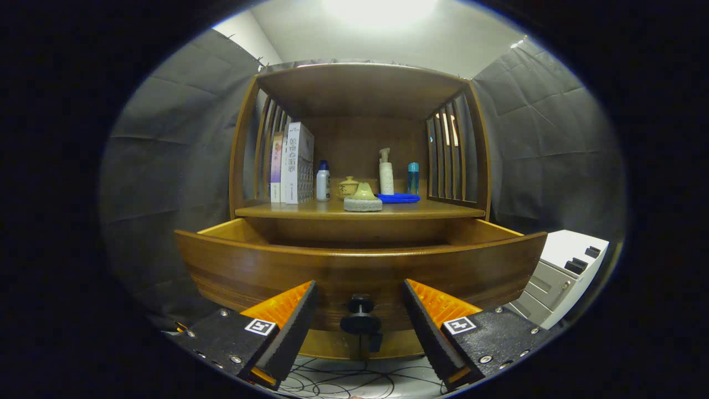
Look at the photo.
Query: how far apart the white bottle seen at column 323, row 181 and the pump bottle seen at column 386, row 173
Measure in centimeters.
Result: 20.8 cm
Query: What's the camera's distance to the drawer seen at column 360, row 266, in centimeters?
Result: 15.1 cm
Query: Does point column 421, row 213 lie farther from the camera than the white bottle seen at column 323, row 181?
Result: no
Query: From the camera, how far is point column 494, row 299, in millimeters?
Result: 159 mm
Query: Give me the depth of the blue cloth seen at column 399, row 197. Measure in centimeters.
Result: 51.1 cm
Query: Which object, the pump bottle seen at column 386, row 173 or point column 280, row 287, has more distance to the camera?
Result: the pump bottle seen at column 386, row 173
